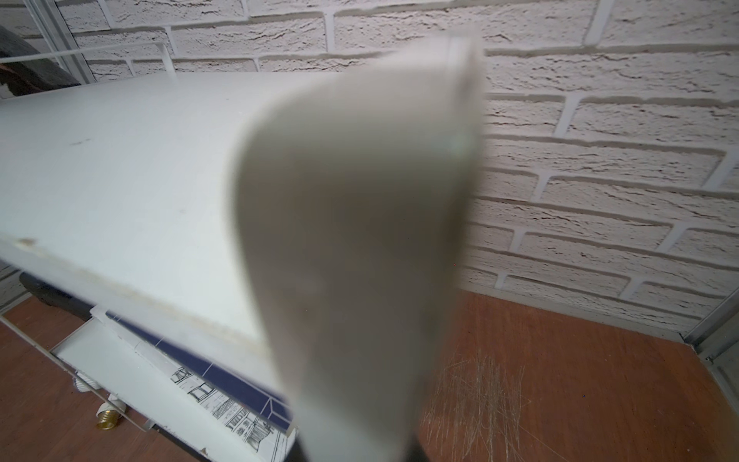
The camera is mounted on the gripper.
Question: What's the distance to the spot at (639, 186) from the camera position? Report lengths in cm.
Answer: 33.7 centimetres.

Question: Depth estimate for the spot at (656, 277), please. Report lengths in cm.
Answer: It's 38.4 centimetres away.

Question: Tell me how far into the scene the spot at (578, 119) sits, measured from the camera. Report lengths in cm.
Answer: Around 33.0 centimetres.

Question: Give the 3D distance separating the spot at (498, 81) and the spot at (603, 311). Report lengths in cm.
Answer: 40.1 centimetres or so.

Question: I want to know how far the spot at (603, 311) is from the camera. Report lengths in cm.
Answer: It's 44.0 centimetres away.

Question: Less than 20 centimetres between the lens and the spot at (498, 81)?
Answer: nope

